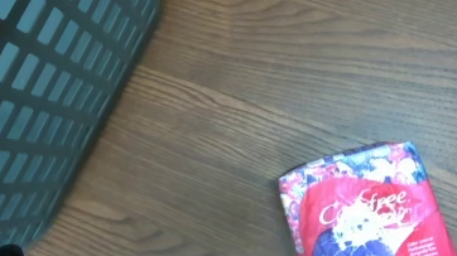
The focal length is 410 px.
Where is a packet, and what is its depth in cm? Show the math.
Position in the image: (373, 241)
Endpoints: (294, 242), (435, 204)
Size in the image = √((435 - 294)² + (242 - 204)²) = 146 px
Real size ≈ 12.7 cm
Distance from the camera = focal length · real size / size in the image = 410 · 12.7 / 146 = 35.7 cm
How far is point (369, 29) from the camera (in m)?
0.44
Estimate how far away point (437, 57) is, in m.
0.42
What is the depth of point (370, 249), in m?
0.35
